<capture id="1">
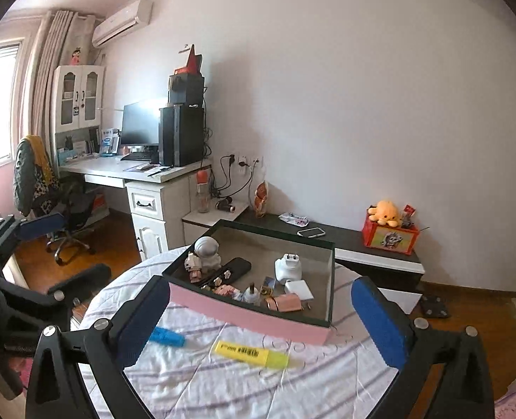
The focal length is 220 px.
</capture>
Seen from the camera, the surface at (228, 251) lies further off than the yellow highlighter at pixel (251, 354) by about 9.8 in.
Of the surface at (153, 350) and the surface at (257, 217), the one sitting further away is the surface at (257, 217).
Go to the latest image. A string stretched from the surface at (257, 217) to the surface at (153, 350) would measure 47.4 in.
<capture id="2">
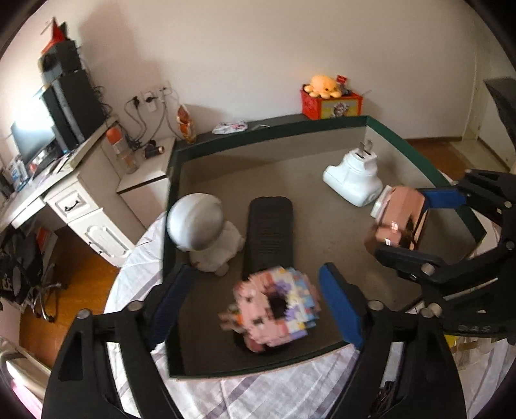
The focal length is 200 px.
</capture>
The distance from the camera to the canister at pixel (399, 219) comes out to 4.6 in.
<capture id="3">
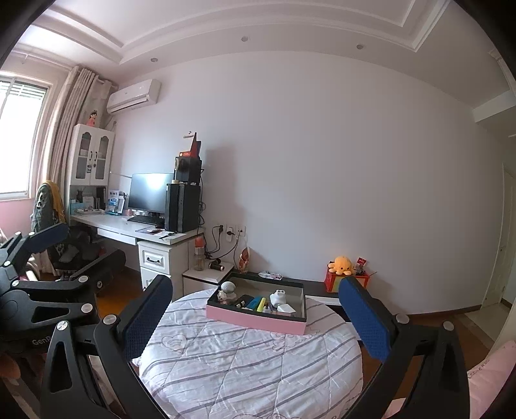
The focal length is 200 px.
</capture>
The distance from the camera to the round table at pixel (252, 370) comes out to 13.1 in.
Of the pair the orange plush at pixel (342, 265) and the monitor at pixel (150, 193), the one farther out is the monitor.
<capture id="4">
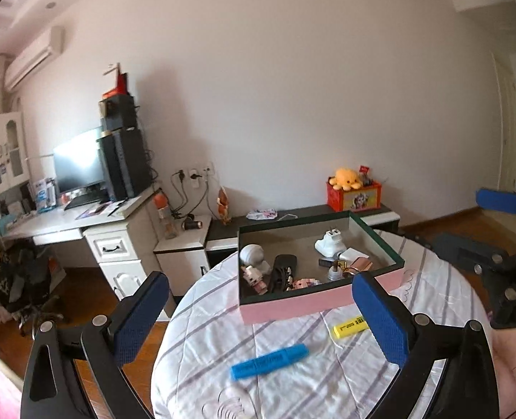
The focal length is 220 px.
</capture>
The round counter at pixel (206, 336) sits 11.6 in from the camera.
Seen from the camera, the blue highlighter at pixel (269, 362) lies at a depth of 9.3 in.
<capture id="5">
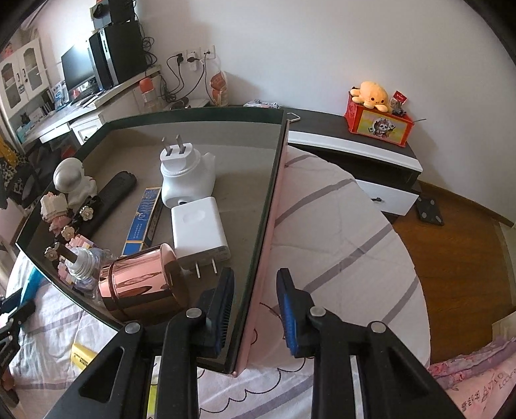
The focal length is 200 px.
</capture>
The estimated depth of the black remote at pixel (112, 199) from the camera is 7.6 in.
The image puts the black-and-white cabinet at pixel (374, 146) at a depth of 32.5 in.
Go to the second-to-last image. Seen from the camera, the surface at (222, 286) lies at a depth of 16.0 in.
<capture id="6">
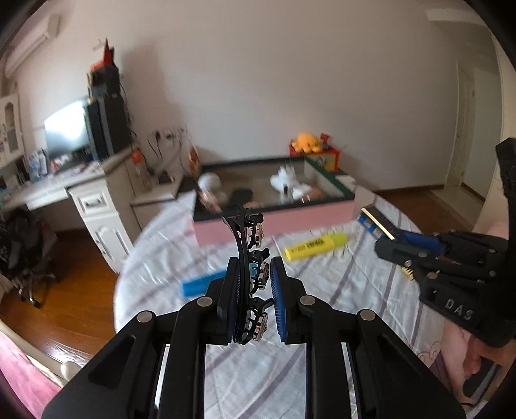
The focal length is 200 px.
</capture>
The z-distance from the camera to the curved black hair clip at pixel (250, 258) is 4.5 in.
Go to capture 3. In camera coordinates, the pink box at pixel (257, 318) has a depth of 19.4 in.
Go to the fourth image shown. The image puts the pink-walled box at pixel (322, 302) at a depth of 12.3 in.
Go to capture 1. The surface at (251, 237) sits 20.4 in from the camera.
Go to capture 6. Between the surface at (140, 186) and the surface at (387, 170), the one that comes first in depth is the surface at (140, 186).
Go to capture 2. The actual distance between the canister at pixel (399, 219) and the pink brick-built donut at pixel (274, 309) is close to 4.4 in.
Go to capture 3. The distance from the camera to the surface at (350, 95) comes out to 55.1 in.
